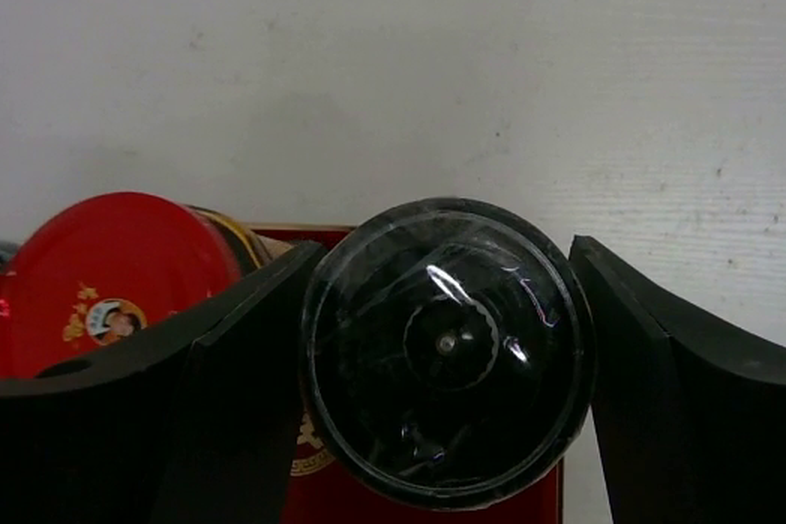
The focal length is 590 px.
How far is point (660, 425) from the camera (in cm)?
8.4
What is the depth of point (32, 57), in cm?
32.3
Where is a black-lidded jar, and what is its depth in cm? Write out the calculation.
Pixel: (444, 397)
Edges: (305, 354), (593, 354)
Size in pixels = 593 − 305 = 288 px
True size ≈ 5.9 cm
Distance = focal length × true size ÷ size in pixels = 590 × 5.9 ÷ 288 = 12.1 cm
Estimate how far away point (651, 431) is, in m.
0.09
